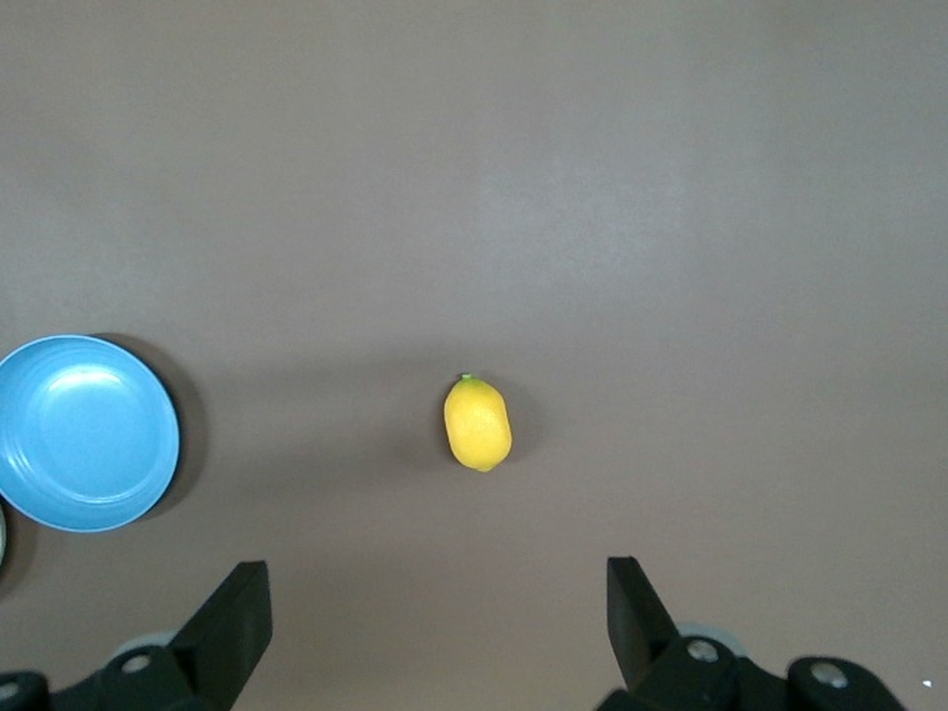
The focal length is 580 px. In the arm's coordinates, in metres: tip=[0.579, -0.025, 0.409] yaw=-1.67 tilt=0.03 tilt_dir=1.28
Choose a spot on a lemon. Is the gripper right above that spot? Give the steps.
Lemon: at (476, 411)
Where the gripper would land: (475, 372)
Offset right in the image ≈ 0.001 m
Offset up in the image ≈ -0.028 m
Image right, in the arm's axes = (cos(yaw), sin(yaw)) = (cos(-1.67), sin(-1.67)) = (-0.099, -0.995)
Image up, in the arm's axes = (-sin(yaw), cos(yaw)) = (0.995, -0.099)
Move = offset right × image right + offset up × image up = 0.001 × (-0.099, -0.995) + (-0.028) × (0.995, -0.099) = (-0.028, 0.002) m
Target = tip + move = (0.579, -0.025) + (-0.028, 0.002) = (0.551, -0.023) m
Distance to move = √((-0.028)² + 0.002²) = 0.028 m
Lined up (within 0.02 m)? 0.028 ≥ 0.02, so no
